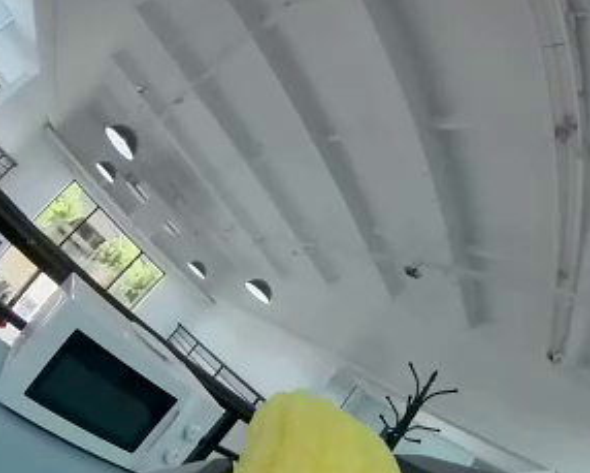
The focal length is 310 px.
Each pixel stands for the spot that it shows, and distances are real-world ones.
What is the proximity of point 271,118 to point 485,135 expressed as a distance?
2717 mm

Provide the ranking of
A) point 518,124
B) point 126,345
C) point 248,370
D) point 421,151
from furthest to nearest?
point 248,370 → point 421,151 → point 518,124 → point 126,345

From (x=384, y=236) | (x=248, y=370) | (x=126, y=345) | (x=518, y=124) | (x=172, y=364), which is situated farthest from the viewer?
(x=248, y=370)

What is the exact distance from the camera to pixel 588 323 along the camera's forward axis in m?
2.27

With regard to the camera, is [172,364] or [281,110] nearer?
[172,364]

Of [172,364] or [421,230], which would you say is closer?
[172,364]

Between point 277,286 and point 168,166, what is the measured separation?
3.60 metres

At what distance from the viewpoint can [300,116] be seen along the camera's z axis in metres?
3.61

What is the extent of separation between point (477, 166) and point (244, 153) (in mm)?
3301

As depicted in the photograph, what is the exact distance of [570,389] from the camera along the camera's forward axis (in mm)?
2720

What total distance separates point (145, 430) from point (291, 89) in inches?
141.73

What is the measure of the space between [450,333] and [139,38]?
21.074 feet

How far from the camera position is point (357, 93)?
3.09 meters

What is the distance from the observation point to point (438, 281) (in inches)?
157.97

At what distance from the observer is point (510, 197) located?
253.2cm

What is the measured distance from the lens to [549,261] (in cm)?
253.6

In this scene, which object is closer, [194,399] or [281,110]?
[194,399]

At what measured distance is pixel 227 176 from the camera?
18.899 feet

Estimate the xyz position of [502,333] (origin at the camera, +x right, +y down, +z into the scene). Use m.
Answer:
(2.851, 1.213, 3.628)

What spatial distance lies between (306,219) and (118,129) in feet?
10.36

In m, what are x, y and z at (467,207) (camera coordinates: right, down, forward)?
(1.731, -0.347, 2.970)

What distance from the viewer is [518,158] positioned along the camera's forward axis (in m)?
2.26

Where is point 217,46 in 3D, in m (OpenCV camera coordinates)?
(-0.968, -2.453, 3.811)
